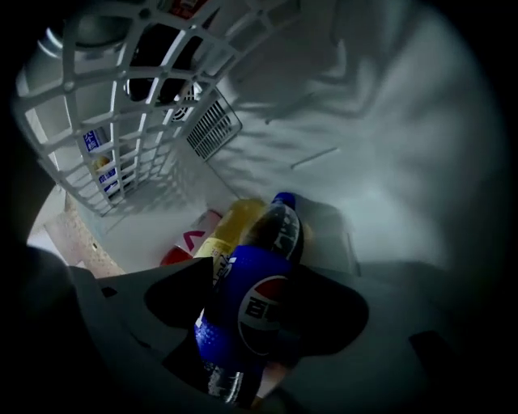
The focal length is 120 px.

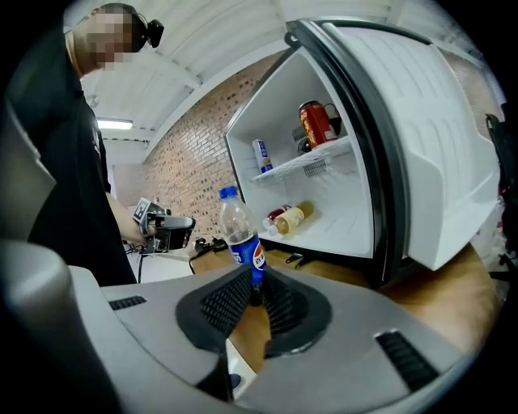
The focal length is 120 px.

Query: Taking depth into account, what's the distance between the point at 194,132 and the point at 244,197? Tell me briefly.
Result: Around 179.8 cm, point to point.
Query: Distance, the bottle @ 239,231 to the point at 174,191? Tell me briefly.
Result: Roughly 242.5 cm in a straight line.
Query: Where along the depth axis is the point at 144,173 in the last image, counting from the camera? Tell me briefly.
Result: I'd say 251.5 cm.
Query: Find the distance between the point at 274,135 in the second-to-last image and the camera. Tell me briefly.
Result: Estimated at 13.2 cm.
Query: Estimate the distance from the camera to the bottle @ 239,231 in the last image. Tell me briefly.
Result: Roughly 20.6 cm.
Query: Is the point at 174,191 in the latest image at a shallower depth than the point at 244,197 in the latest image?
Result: No.
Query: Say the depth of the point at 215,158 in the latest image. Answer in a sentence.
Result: The point at 215,158 in the latest image sits about 153.8 cm away.
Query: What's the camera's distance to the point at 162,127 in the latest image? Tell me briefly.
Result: Maybe 191.3 cm.
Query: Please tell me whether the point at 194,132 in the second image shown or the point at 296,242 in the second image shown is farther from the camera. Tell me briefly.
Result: Farther: the point at 194,132 in the second image shown
